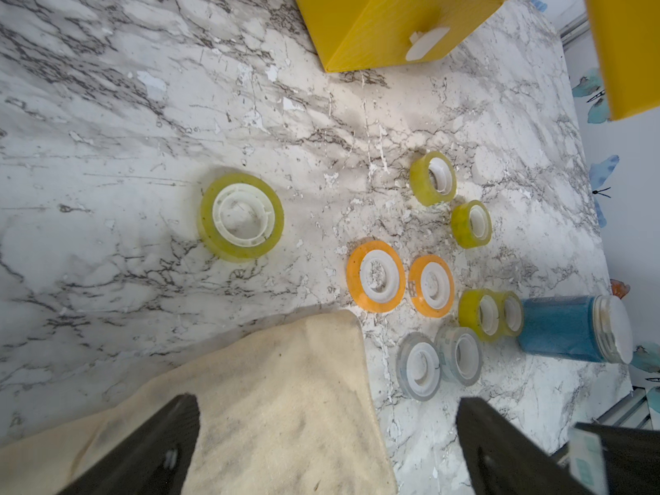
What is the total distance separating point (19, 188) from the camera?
12.7cm

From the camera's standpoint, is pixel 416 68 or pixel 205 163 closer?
pixel 205 163

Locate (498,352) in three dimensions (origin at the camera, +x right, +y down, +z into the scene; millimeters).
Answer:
(183, 107, 303)

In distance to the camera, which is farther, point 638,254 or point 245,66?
point 638,254

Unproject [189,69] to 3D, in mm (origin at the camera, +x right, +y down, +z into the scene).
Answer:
(-90, -107, 178)

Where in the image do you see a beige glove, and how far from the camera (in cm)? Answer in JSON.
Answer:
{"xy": [269, 386], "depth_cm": 16.1}

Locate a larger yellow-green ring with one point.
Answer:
(242,222)

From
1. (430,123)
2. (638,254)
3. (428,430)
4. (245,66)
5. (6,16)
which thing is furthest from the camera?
(638,254)

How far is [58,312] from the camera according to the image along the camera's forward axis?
126mm

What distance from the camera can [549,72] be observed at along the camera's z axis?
0.548 meters

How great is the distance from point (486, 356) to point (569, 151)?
18.42 inches

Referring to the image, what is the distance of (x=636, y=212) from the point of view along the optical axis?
0.552 metres

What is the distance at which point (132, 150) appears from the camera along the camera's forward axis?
0.504 feet

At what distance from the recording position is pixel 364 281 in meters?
0.213

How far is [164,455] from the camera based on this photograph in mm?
79

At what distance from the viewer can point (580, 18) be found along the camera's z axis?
0.617m

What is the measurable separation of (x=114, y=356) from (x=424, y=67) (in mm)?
375

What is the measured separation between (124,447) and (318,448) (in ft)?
0.426

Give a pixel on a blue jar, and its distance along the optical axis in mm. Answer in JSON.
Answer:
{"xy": [571, 327], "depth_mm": 281}

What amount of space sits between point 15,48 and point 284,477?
252mm
